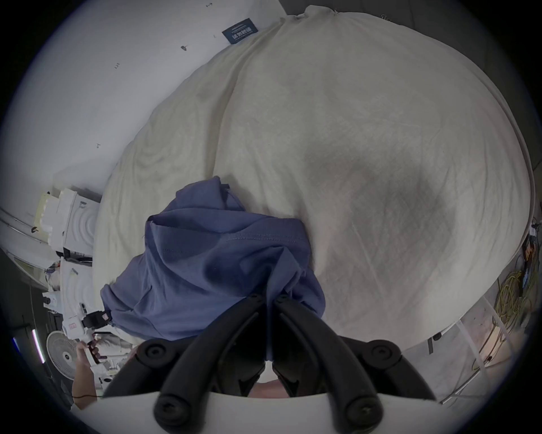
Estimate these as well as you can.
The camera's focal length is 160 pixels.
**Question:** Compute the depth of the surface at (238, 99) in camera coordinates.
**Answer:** 199 millimetres

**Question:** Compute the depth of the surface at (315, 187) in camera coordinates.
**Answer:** 118 millimetres

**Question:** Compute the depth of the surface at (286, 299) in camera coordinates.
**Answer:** 82 millimetres

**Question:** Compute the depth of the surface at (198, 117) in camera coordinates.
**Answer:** 234 millimetres

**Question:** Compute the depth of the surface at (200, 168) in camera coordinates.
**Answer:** 195 millimetres

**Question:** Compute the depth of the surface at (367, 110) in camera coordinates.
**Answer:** 108 millimetres

